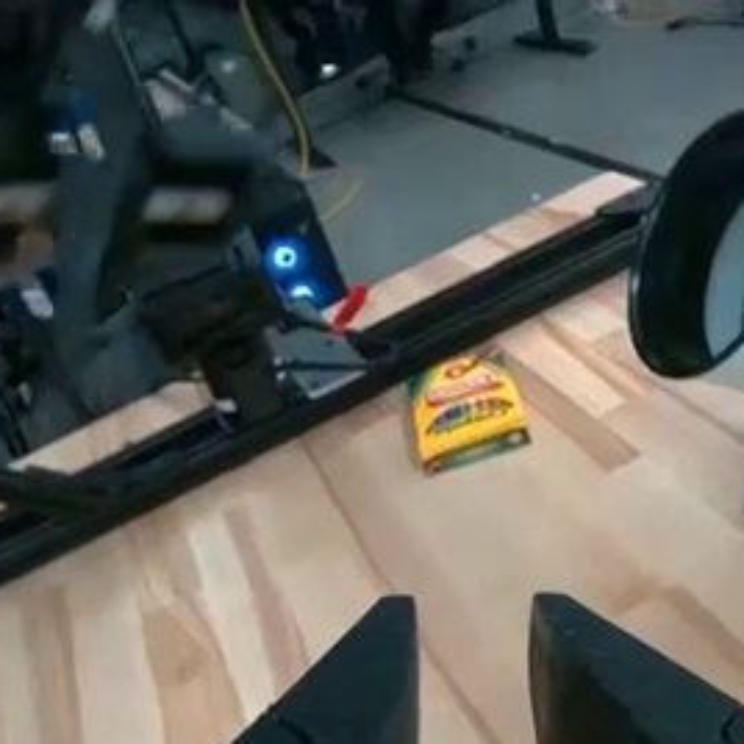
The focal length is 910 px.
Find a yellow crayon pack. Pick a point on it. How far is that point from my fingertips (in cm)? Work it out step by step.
Where the fingertips would meet: pixel (493, 642), depth ≈ 10.9 cm
Yellow crayon pack: pixel (467, 403), depth ≈ 61.8 cm
Forward = object depth − fingertip depth = 61.8 − 10.9 = 50.9 cm
Right of the fingertips ≈ 3.2 cm
Down from the fingertips ≈ -7.6 cm
Straight-line distance = √(forward² + right² + down²) = √(50.9² + 3.2² + (-7.6)²) = 51.6 cm
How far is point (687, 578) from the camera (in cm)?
44.4
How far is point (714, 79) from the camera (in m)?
3.535
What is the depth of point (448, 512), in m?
0.548
